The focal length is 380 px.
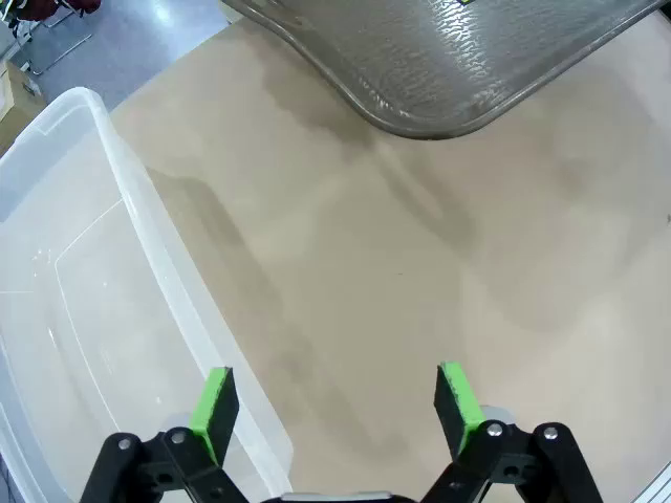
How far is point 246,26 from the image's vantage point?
318mm

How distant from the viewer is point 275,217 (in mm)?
276

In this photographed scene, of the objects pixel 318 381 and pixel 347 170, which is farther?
pixel 347 170

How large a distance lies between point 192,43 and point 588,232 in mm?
1614

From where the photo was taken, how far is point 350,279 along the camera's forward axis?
0.860 feet

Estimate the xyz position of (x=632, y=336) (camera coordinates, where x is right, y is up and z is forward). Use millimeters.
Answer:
(234, -63, 228)

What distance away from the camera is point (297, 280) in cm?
26.6

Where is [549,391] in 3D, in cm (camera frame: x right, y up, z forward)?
(15.4, -9.7, 23.1)

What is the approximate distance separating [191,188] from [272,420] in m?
0.191

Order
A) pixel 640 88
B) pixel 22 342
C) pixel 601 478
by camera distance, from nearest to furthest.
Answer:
pixel 601 478, pixel 640 88, pixel 22 342

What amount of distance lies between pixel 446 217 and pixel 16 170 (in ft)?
1.136

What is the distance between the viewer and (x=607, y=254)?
0.242 m

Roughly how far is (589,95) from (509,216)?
15.5 centimetres

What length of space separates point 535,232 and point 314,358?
0.605 feet

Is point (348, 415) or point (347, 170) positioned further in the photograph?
point (347, 170)

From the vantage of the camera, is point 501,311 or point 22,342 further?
point 22,342

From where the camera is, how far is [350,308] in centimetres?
25.8

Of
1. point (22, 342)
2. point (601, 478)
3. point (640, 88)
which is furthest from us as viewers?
point (22, 342)

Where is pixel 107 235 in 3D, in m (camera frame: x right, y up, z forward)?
(-0.202, 0.019, 0.294)

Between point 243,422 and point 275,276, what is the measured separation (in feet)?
0.420

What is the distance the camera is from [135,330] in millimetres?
276

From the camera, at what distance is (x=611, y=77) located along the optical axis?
26.6cm

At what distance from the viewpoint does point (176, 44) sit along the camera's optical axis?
135.3cm
